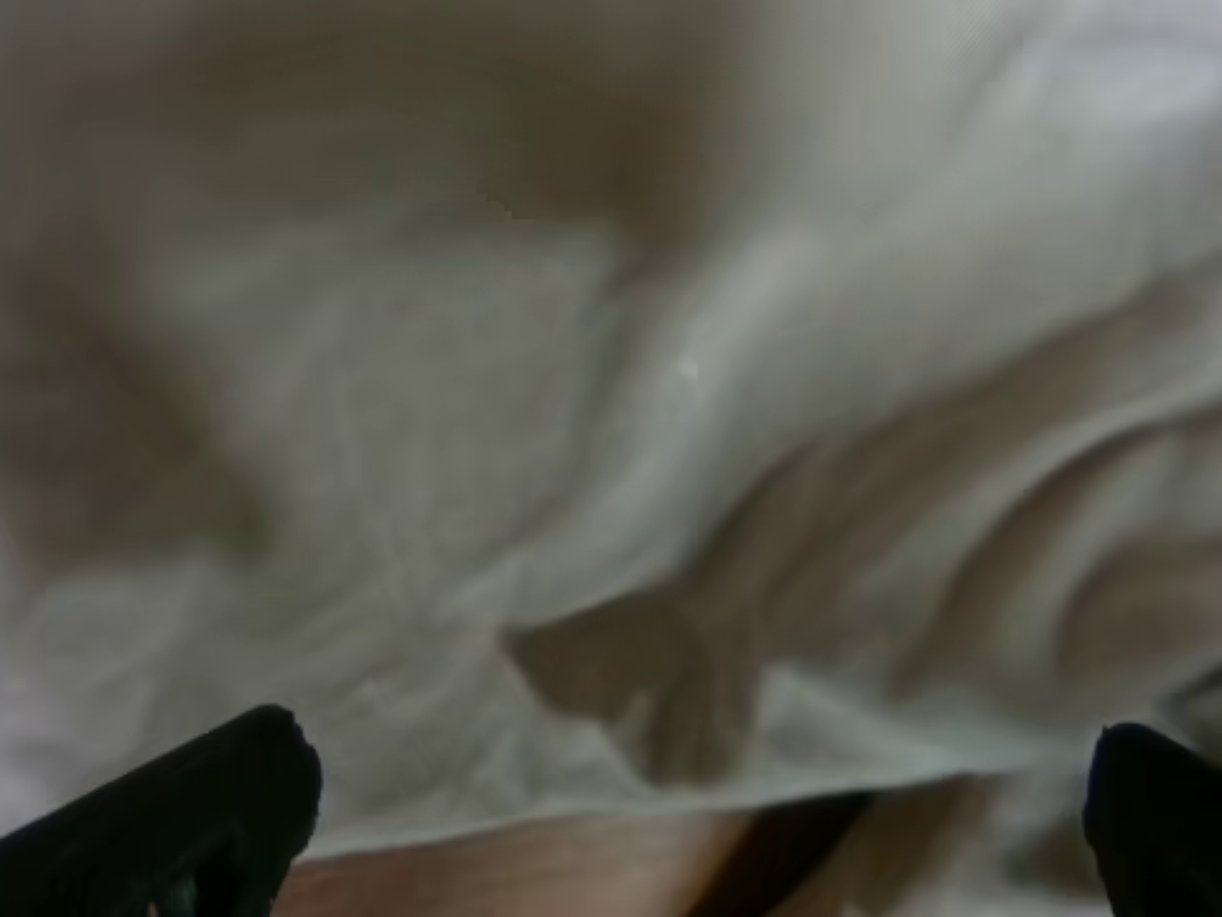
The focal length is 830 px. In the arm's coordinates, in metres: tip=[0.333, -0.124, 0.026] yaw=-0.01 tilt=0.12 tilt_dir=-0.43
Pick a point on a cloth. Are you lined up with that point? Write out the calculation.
Cloth: at (711, 403)
Going straight down, the gripper lands at: (669, 564)
Error right in the picture: about 0.006 m
Error up in the picture: about 0.027 m
Picture right, in the arm's axes = (cos(yaw), sin(yaw)) = (cos(-0.01), sin(-0.01)) = (1.000, -0.010)
Picture up, in the arm's axes = (-sin(yaw), cos(yaw)) = (0.010, 1.000)
Move = error right * picture right + error up * picture up = 0.006 * (1.000, -0.010) + 0.027 * (0.010, 1.000) = (0.006, 0.027) m
Target = tip + move = (0.333, -0.124) + (0.006, 0.027) = (0.339, -0.097) m
Length of the move = sqrt(0.006^2 + 0.027^2) = 0.028 m
Lined up (within 0.02 m)? 0.028 >= 0.02, so no
